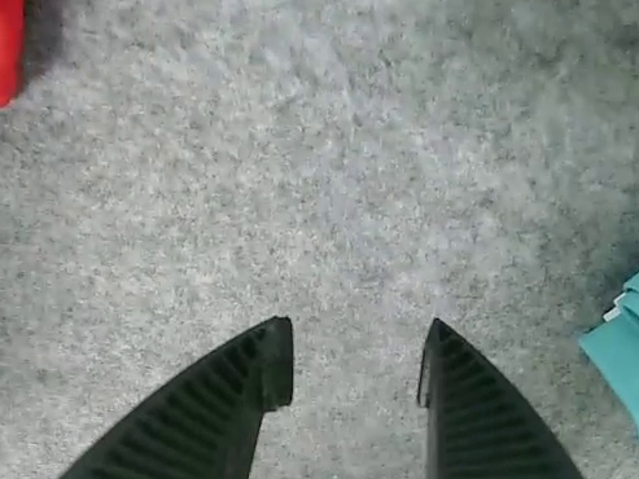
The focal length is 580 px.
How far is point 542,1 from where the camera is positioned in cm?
17.5

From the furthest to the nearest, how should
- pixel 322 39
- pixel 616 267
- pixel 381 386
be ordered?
pixel 381 386 > pixel 616 267 > pixel 322 39

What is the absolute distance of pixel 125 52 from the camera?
0.612ft

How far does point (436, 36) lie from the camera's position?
18.1cm

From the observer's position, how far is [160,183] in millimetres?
204

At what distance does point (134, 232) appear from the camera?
213mm

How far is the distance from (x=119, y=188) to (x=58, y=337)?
0.070m

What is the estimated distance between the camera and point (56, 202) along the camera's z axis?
0.209 m

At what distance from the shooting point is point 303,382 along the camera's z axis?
0.777ft

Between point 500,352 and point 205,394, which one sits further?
point 500,352

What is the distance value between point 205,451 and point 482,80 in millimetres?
143

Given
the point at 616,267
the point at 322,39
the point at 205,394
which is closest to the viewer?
the point at 205,394

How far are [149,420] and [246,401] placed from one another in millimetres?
18

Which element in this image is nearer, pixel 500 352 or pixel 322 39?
pixel 322 39

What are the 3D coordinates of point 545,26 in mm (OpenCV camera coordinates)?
(69, -65, 178)

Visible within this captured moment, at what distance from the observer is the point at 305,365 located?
233 millimetres

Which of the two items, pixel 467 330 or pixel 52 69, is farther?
pixel 467 330

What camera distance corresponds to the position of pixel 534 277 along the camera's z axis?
8.39 inches

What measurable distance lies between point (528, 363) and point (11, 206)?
0.661ft

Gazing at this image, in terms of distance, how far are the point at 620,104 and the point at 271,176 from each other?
4.57 inches

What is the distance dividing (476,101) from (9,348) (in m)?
0.200

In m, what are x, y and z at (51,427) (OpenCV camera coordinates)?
(-0.114, 0.080, 0.251)

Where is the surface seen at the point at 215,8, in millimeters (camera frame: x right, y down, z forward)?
(-32, -71, 180)
